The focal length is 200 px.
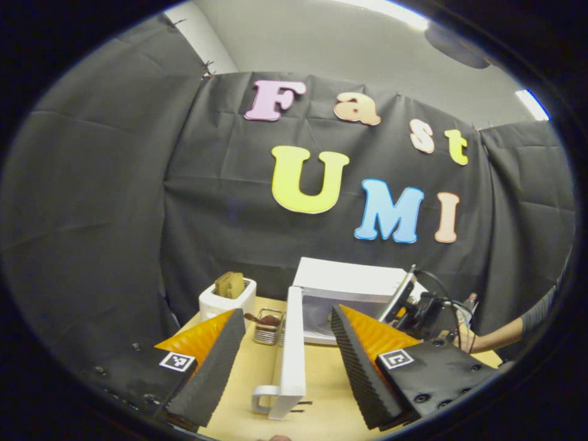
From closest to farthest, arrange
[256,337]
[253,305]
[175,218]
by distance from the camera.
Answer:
[256,337], [253,305], [175,218]

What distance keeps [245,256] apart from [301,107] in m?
0.909

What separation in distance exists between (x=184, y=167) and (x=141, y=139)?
0.933ft

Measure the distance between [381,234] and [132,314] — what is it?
1.292 meters

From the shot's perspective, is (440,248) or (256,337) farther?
(440,248)

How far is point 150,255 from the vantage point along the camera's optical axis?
703mm

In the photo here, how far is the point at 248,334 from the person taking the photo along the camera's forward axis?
555 millimetres

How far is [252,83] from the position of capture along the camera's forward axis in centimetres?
85.5

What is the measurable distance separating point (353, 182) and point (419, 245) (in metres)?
0.531

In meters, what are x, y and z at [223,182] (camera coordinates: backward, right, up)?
(-0.837, -0.318, 0.200)

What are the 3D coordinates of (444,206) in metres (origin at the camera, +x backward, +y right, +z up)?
(-0.895, 0.879, 0.101)

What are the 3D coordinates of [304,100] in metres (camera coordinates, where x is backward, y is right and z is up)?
(-0.881, 0.065, 0.740)

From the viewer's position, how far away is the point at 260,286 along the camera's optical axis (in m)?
0.878

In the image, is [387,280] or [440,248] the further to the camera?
[440,248]

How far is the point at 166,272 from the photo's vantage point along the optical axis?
0.874m

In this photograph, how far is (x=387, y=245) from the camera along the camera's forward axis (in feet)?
2.989

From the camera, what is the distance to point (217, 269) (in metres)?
0.872

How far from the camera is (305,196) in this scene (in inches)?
34.19

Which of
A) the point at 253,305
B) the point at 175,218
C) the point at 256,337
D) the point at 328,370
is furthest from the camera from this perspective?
the point at 175,218

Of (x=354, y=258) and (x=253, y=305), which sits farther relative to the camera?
(x=354, y=258)

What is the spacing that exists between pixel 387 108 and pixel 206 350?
4.264ft

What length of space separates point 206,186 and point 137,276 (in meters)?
0.576

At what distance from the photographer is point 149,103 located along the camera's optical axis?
534mm
